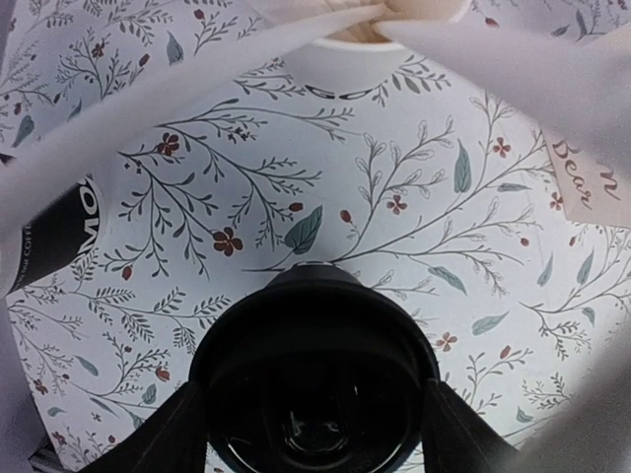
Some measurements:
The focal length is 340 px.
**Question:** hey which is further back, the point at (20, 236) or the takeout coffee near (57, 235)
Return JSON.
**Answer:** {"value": "takeout coffee near (57, 235)"}

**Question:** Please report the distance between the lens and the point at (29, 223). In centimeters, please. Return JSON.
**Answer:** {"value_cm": 12.3}

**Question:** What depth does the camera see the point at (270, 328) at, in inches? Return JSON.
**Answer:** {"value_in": 3.8}

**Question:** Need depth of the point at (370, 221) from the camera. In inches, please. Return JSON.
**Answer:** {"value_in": 8.1}

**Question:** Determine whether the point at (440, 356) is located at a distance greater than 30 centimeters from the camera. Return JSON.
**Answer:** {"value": false}

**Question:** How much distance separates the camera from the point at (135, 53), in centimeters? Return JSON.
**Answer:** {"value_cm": 19.6}

